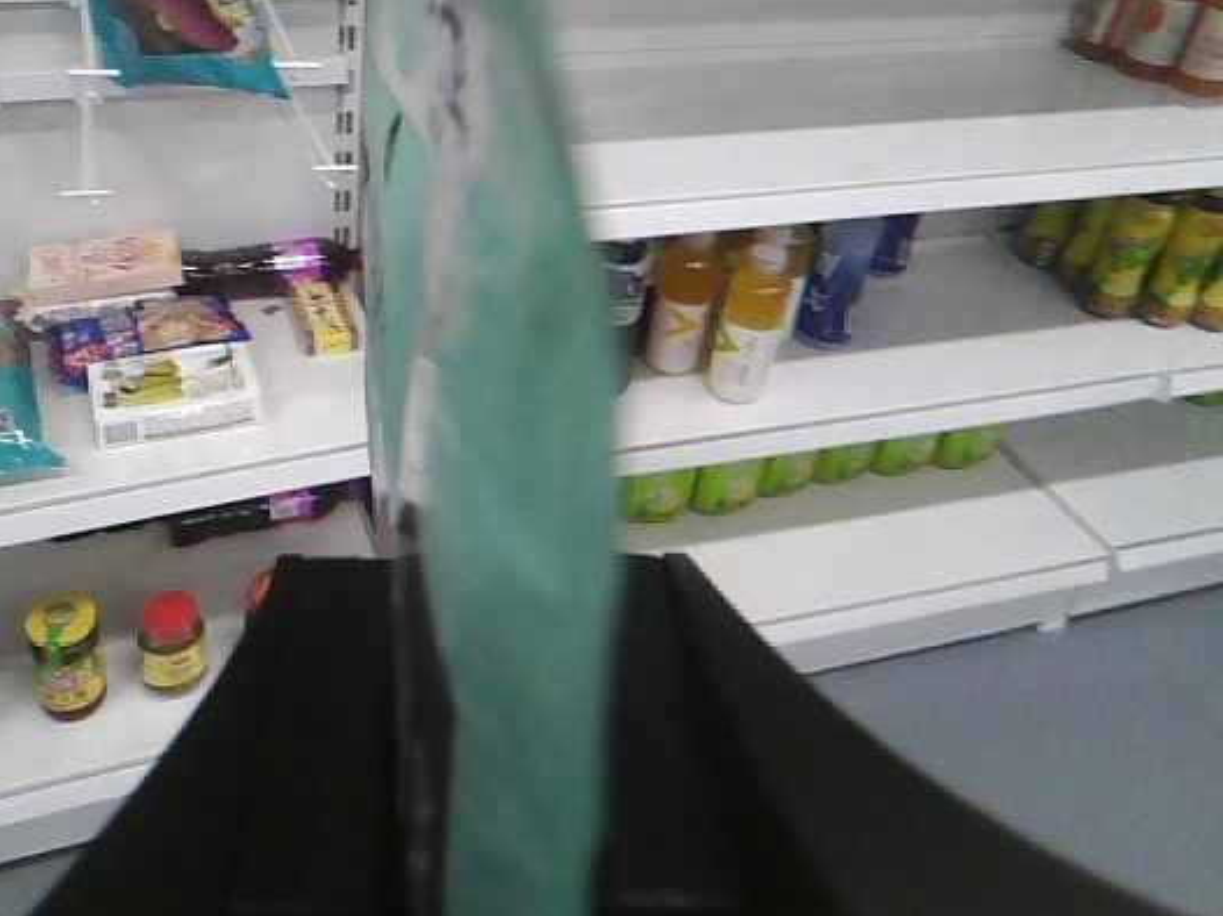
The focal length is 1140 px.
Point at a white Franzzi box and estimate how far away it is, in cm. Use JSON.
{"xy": [149, 396], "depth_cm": 107.8}
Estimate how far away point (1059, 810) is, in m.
1.387
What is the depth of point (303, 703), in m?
0.096
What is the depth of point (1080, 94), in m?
1.344
